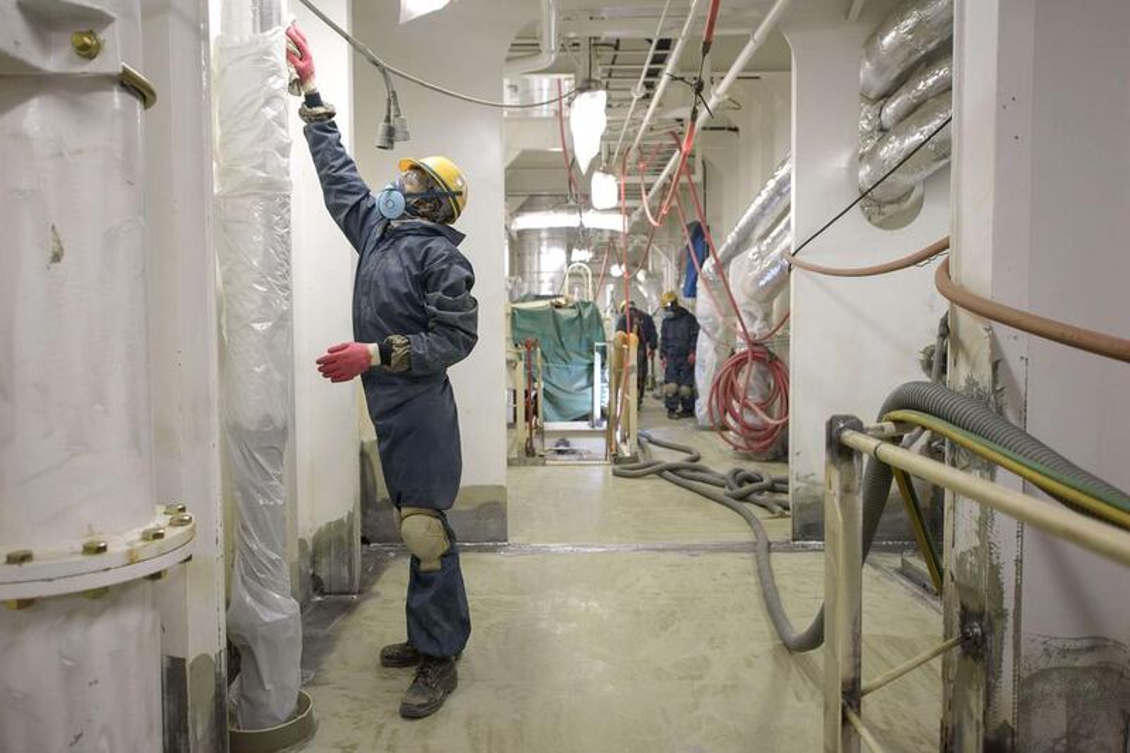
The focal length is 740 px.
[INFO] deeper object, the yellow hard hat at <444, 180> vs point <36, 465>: the yellow hard hat at <444, 180>
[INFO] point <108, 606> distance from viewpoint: 115.2 centimetres
